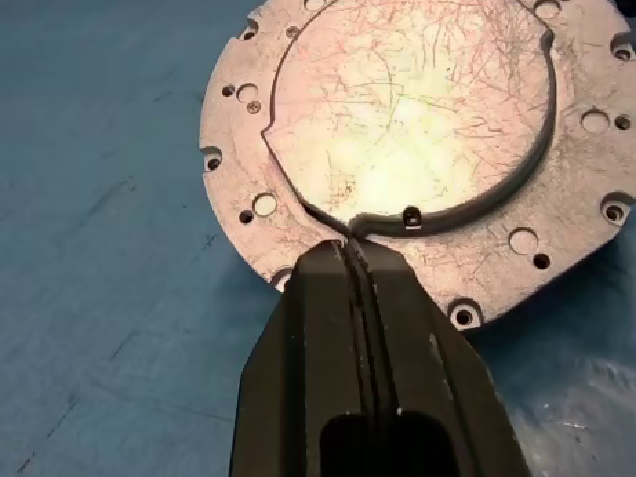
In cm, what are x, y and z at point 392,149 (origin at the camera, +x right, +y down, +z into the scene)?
(1.5, -1.8, 11.1)

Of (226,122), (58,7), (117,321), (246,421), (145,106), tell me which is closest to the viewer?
(246,421)

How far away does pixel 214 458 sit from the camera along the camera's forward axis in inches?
4.68

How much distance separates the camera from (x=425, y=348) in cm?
7.1

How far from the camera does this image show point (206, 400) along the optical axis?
5.05 inches

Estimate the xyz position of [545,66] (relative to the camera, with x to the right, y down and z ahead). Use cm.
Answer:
(4.7, -3.5, 11.1)

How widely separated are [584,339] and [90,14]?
12.21 inches

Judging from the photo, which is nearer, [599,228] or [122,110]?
[599,228]

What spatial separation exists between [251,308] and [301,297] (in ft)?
0.207

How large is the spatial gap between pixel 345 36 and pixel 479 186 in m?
0.049

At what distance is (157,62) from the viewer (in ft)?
0.808

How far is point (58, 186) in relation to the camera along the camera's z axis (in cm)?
19.9

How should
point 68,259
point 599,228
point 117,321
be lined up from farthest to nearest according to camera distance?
point 68,259 → point 117,321 → point 599,228

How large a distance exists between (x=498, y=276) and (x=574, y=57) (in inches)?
2.01

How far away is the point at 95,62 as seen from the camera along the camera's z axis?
262mm

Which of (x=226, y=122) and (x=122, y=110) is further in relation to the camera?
(x=122, y=110)

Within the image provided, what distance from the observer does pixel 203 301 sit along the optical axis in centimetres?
14.7

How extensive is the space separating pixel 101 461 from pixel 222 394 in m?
0.031

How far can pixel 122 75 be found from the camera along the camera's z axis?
0.807 ft

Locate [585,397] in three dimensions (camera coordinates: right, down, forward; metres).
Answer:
(0.052, 0.031, 0.109)

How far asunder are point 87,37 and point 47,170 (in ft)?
0.373

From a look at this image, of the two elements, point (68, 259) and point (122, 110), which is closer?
point (68, 259)

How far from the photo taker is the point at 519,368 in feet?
0.381
